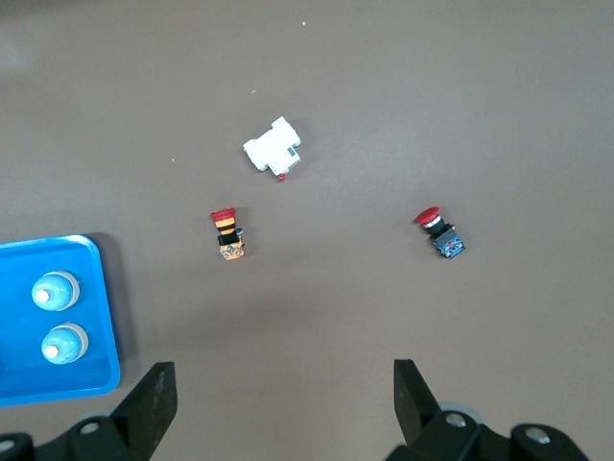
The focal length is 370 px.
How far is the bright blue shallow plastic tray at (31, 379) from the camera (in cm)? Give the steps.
True size ≈ 26.3 cm
Edges: (43, 238), (61, 398)
Size in the image = sqrt((61 - 43)^2 + (398 - 238)^2) = 161 px
Distance from the camera = focal length * true size / size in the image = 370 * 26.3 / 161 = 60.4 cm
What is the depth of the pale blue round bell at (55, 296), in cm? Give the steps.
True size ≈ 6.0 cm
Edges: (55, 272), (55, 310)
Size in the image = 310 - 272 = 38 px
Distance from the camera = focal length * true size / size in the image = 370 * 6.0 / 38 = 58.4 cm
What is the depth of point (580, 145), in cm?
56.6
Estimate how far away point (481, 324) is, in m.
0.596
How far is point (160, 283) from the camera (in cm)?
60.6
